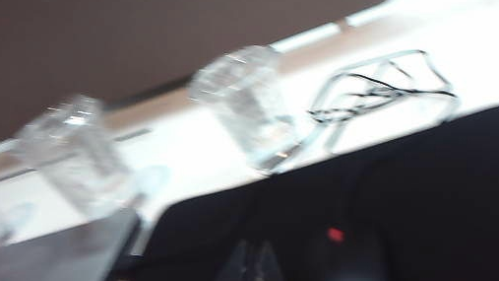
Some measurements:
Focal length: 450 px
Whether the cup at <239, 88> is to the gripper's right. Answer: nope
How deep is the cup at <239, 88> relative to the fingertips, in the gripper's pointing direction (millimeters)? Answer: 271
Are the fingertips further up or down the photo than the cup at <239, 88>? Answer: down
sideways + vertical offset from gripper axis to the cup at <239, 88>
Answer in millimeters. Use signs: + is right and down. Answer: [-49, 124]
